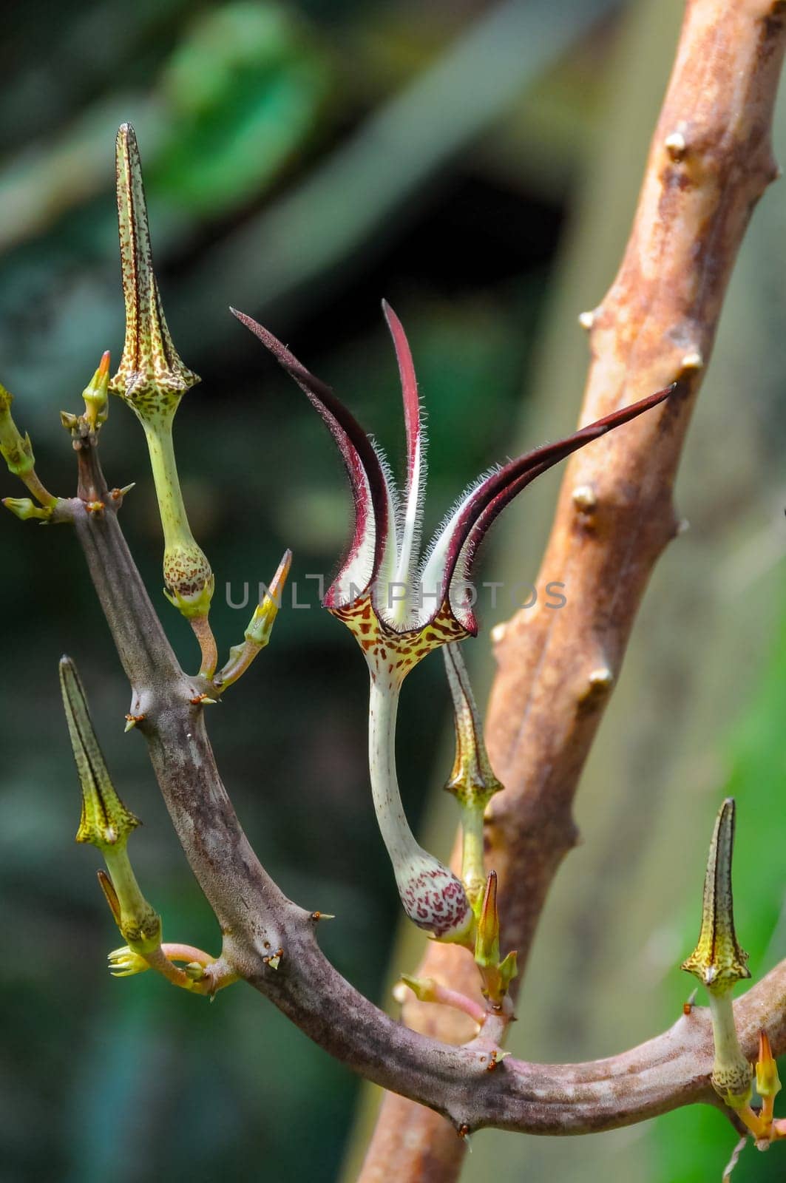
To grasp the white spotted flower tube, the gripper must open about 0.041 m.
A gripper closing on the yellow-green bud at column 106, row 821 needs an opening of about 0.005 m.
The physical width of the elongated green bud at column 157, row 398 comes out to 0.008 m.
